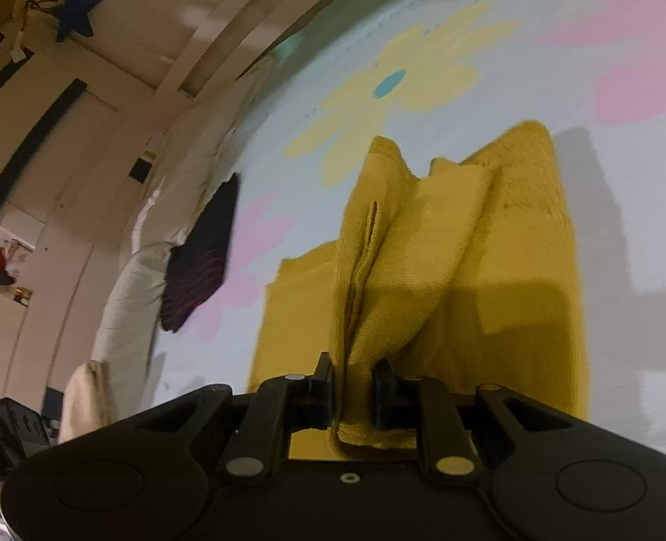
measured depth of the point at x=157, y=55 (centimetres): 90
the point at x=601, y=47 range from camera (centimetres): 17
the point at x=284, y=188 camera range (centimetres): 45
closest between the point at x=553, y=27 and the point at x=347, y=20: point at x=553, y=27
more remote of the point at x=85, y=96 and the point at x=144, y=244: point at x=85, y=96
measured distance the point at x=85, y=96 to the point at x=601, y=47 (centimetres): 127
